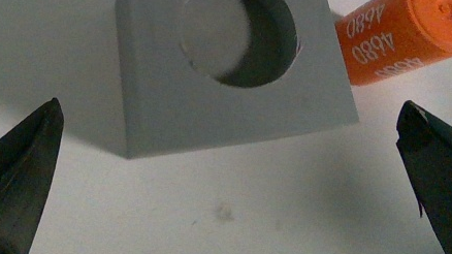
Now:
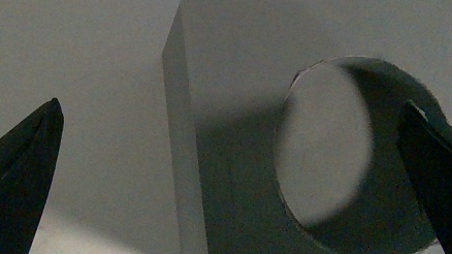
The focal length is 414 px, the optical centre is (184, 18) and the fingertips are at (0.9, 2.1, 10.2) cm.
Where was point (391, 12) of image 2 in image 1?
out of view
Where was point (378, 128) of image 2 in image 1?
[254, 29]
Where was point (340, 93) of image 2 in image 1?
[229, 5]
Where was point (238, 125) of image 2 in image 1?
[159, 8]
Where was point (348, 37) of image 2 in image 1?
out of view
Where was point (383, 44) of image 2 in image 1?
out of view
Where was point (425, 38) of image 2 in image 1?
out of view
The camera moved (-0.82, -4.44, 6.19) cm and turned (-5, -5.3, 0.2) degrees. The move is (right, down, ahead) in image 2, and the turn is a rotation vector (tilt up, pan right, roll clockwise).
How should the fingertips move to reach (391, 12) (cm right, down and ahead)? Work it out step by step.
Same point in image 1: out of view, so can't triangulate
Depth ~ 11.5 cm
Right of the camera = (x - centre x) * depth / focal length = (391 - 184) * 11.5 / 414 = 5.8 cm
Down from the camera = (y - centre y) * depth / focal length = (12 - 18) * 11.5 / 414 = -0.2 cm
Offset = (right, down, depth) - fingertips = (5.8, -0.2, 11.5) - (0.9, 2.1, 10.2) = (4.9, -2.3, 1.3) cm
Would the fingertips close on that exact spot? no
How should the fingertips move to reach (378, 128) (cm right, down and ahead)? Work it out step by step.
Same point in image 1: (254, 29)
Lens distortion: small
With the camera's turn undone = (254, 29) rotated by (5, 5.3, -0.2) degrees = (294, -8)
Disparity in y = -8 - 128 = -136 px
Pixels from centre = -8 - 18 = -26 px
Depth = (focal length * move down - pixels from centre * move ahead) / disparity = (414 * (-4.44) - (-26) * 6.19) / (-136) = (-1838.16 - (-160.94)) / (-136) = -1677.22 / (-136) = 12.3 cm
Right of the camera = (x - centre x) * depth / focal length = (378 - 184) * 12.3 / 414 = 5.8 cm
Down from the camera = (y - centre y) * depth / focal length = (128 - 18) * 12.3 / 414 = 3.3 cm
Offset = (right, down, depth) - fingertips = (5.8, 3.3, 12.3) - (0.9, 2.1, 10.2) = (4.9, 1.2, 2.1) cm
Would the fingertips close on that exact spot? no
